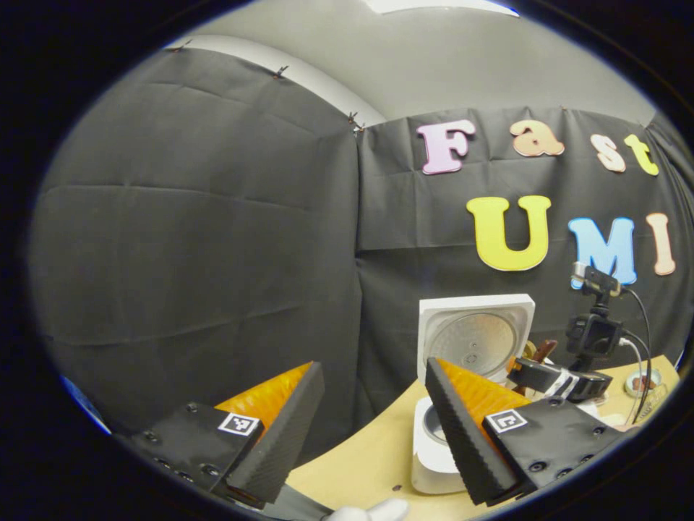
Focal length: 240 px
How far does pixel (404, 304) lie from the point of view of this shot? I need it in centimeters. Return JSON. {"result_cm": 100.5}
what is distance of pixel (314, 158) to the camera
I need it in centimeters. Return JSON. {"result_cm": 96.9}
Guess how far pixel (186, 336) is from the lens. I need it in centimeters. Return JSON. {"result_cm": 49.9}
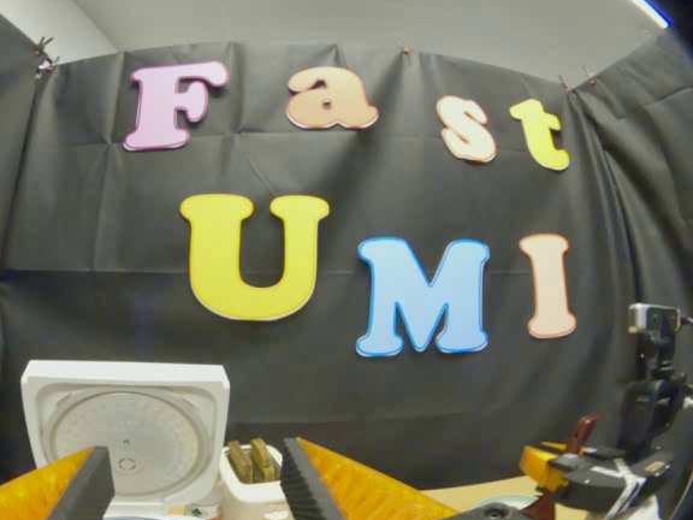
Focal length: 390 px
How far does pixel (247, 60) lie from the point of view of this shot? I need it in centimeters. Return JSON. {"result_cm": 107.5}
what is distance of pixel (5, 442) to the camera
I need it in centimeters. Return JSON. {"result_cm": 64.0}
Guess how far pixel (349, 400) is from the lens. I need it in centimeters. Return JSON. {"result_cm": 91.6}
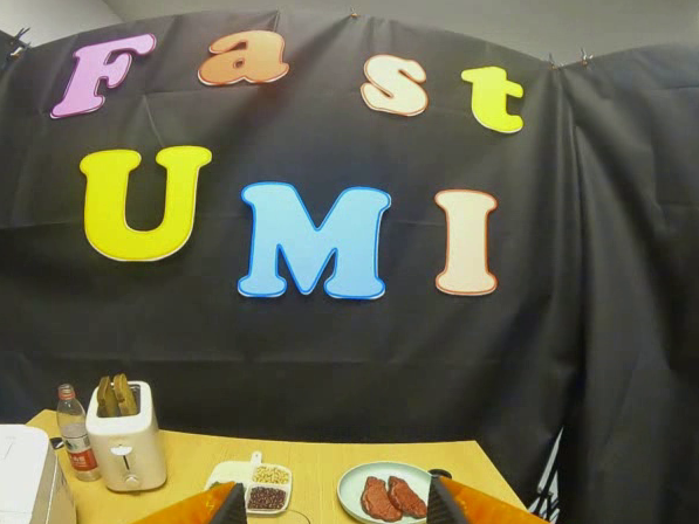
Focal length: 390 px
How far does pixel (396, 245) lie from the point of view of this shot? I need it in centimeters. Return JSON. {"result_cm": 90.4}
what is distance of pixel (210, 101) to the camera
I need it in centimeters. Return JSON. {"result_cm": 79.1}
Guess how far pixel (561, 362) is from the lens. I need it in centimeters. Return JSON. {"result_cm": 89.5}
